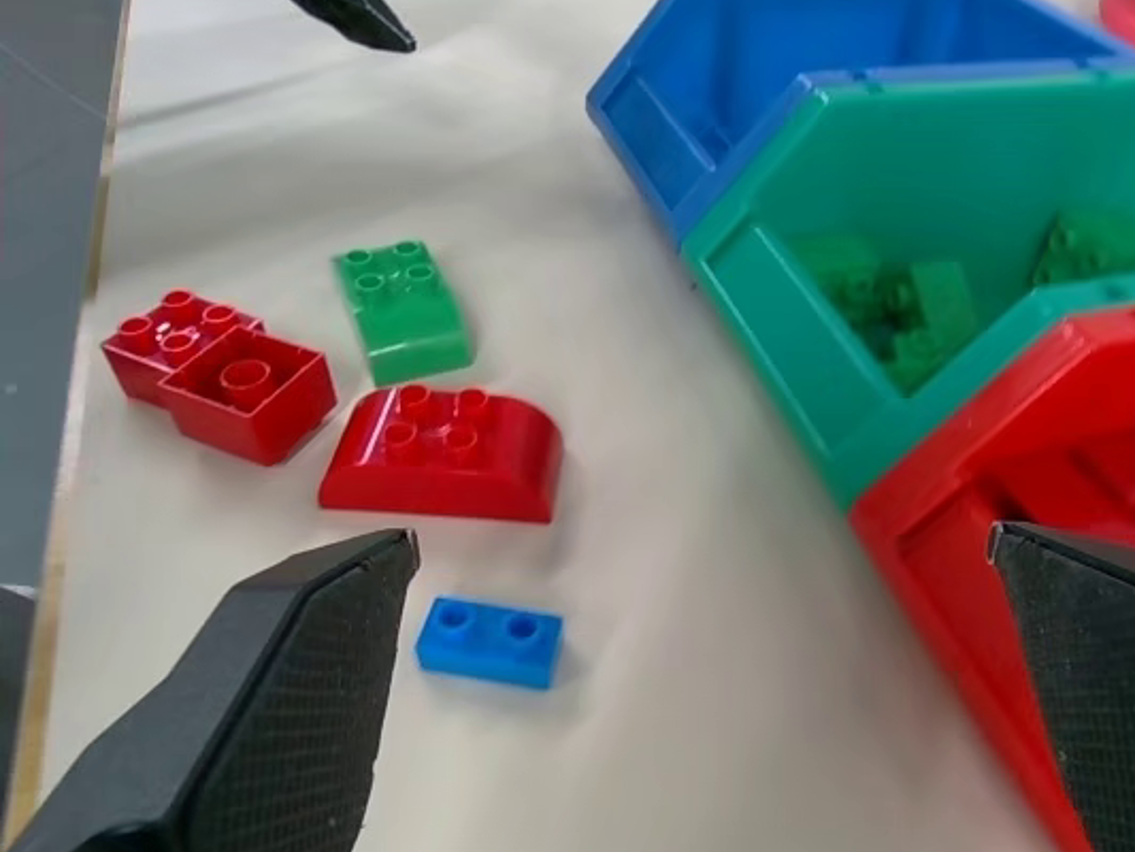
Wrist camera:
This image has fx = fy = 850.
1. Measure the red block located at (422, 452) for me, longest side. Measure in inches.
2.3 inches
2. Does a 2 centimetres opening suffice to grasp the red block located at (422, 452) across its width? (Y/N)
N
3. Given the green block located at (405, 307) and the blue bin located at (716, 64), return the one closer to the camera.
The green block
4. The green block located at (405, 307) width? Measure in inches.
1.2 inches
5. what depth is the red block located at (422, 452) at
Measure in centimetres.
22.0 centimetres
